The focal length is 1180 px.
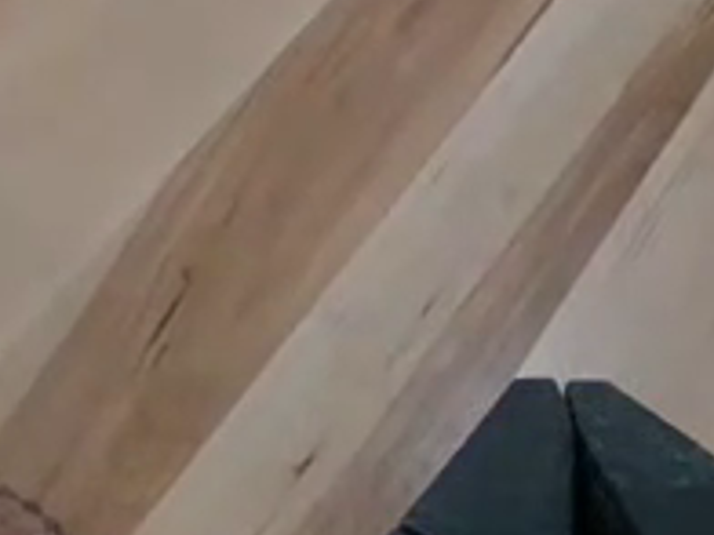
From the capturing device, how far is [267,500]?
0.241 meters

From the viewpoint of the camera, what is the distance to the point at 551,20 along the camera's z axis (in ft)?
0.987

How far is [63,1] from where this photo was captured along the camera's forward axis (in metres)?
0.284

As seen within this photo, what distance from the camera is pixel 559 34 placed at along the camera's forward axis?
0.299m

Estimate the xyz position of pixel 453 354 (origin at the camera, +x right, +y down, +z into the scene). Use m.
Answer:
(0.022, 0.019, 0.259)

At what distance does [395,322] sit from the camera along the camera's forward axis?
261 millimetres

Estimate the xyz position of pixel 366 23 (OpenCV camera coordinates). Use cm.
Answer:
(0.3, -6.1, 29.3)

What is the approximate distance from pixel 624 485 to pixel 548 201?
7.98 inches

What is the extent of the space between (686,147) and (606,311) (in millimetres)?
52

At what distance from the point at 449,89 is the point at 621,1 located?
5.7 centimetres

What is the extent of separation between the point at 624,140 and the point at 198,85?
0.104m

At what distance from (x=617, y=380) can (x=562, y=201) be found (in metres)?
0.045

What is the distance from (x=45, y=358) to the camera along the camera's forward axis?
24.8 cm

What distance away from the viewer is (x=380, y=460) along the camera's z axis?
0.247 m

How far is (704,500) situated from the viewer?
77mm

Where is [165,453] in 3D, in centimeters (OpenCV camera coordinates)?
(-3.8, 3.7, 24.3)

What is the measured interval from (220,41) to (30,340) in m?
0.085

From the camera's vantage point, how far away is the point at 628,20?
11.99 inches
